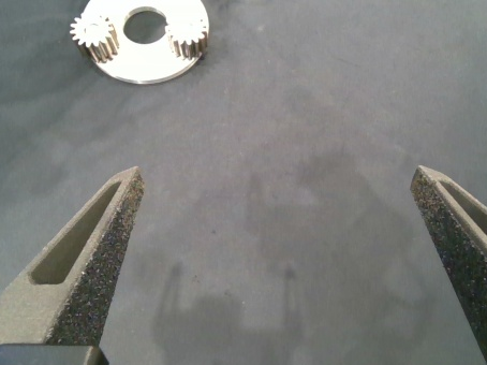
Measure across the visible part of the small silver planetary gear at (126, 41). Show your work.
True span ≈ 13.5 cm
Edge pixels: (75, 41), (207, 41)
Span in the image = 207 − 75 = 132 px
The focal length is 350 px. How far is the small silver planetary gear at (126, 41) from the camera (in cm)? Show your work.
Depth = focal length × true span ÷ span in the image = 350 × 13.5 ÷ 132 = 35.8 cm
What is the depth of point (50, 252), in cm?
8.5
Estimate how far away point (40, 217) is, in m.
0.328
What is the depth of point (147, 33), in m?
0.390
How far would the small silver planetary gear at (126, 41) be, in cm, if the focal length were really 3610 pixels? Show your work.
Depth = focal length × true span ÷ span in the image = 3610 × 13.5 ÷ 132 = 369.2 cm
